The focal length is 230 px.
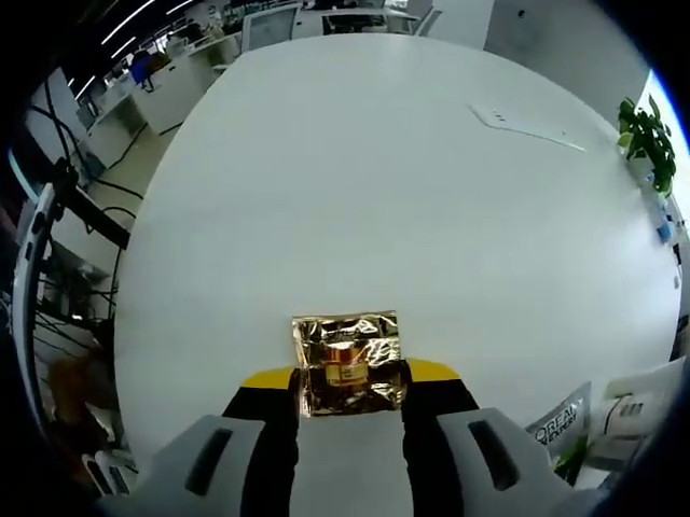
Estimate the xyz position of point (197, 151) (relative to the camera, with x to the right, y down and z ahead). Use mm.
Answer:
(-189, -134, 215)

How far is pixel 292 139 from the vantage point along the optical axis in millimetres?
203

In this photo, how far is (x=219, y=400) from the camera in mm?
114

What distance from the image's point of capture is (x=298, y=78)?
0.276 m

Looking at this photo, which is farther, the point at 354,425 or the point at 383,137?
the point at 383,137

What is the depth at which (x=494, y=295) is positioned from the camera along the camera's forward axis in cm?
13.4

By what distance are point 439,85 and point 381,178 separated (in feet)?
0.798

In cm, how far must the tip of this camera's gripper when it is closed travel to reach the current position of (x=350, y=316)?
1.9

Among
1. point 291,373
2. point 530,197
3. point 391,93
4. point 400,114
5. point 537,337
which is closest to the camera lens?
point 291,373

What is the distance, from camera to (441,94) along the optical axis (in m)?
0.242

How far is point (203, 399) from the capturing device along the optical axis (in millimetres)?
114

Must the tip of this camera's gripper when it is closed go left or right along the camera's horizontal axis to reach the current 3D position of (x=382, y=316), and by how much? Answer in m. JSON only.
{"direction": "right", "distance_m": 0.022}

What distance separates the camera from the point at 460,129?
205 millimetres

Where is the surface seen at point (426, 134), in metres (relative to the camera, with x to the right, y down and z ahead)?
(0.079, -0.128, 0.200)

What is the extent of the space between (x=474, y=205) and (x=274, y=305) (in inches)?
6.69

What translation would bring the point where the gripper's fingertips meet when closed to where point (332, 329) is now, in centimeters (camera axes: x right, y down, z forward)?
(-0.7, -0.9, 0.6)

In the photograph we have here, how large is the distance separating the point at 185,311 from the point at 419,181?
8.43 inches

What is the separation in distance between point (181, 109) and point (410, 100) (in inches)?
97.27

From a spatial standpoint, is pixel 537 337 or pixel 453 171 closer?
pixel 537 337

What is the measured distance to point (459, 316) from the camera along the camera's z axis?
5.15 inches

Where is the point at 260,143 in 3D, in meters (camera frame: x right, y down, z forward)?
(-0.094, -0.120, 0.205)

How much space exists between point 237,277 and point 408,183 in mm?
149

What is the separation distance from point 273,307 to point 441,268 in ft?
0.373

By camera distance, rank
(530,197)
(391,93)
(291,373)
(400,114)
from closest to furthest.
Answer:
1. (291,373)
2. (530,197)
3. (400,114)
4. (391,93)

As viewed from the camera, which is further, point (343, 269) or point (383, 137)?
point (383, 137)

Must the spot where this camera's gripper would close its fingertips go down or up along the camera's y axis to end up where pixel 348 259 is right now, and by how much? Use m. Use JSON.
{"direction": "up", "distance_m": 0.050}

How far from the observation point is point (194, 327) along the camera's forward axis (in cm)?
13.5
